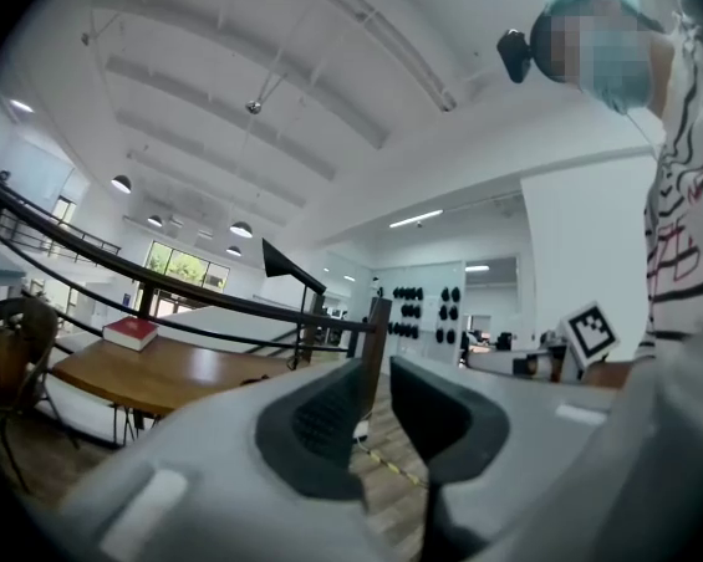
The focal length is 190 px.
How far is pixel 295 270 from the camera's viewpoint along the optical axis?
2.654ft

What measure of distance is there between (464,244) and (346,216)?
2.398m

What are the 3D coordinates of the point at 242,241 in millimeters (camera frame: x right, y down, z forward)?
(-4220, -1440, 6661)

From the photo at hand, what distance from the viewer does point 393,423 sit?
6.189ft

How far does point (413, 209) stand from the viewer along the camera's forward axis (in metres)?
1.838

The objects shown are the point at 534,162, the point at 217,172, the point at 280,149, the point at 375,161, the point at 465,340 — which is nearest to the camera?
the point at 534,162

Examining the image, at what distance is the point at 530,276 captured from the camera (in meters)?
2.226

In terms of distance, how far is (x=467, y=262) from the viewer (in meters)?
3.271

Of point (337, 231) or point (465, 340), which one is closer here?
point (337, 231)

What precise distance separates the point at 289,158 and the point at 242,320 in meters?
3.437

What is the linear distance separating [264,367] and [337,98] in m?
3.384

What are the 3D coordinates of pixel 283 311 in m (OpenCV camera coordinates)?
(-0.473, 0.213, 1.273)

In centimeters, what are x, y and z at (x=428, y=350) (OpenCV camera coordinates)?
(151.9, 141.2, 347.8)

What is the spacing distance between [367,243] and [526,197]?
4.495 m

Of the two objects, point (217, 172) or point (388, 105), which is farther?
point (217, 172)

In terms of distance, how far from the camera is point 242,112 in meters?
2.580

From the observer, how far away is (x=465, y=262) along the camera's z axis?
3265 mm

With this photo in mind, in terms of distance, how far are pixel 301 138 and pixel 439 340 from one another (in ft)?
15.733

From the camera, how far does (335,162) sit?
3.551m

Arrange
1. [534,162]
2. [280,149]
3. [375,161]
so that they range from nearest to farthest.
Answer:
[534,162] → [375,161] → [280,149]

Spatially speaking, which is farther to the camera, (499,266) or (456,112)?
(499,266)

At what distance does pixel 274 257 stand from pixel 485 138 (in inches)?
79.50

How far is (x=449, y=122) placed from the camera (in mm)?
1590
